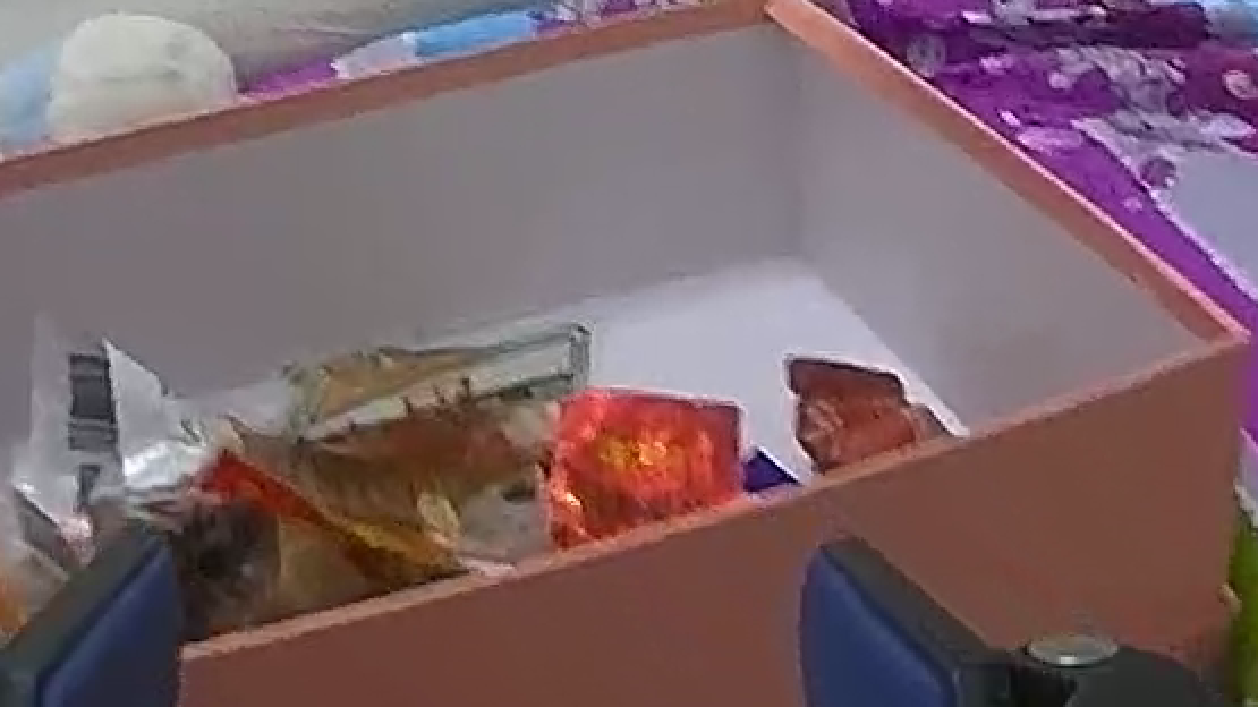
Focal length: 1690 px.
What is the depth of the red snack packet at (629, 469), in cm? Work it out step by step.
Real size ≈ 5.5 cm
Edge pixels: (549, 469), (740, 469)
Size in the image = 740 - 549 = 191 px
Depth = focal length × real size / size in the image = 1690 × 5.5 / 191 = 48.7 cm
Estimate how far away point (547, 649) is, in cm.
35.1
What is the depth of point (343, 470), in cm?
50.2
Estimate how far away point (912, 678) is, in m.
0.099
